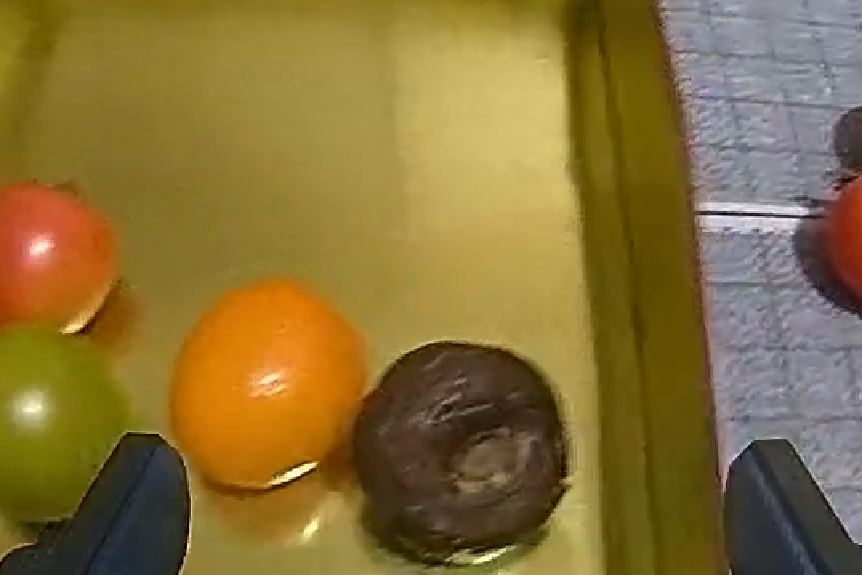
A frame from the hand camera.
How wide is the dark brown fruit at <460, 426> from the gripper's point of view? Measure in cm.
3.7 cm
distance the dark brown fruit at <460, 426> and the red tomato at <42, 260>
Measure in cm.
8.7 cm
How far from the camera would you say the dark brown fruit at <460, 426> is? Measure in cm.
16.3 cm
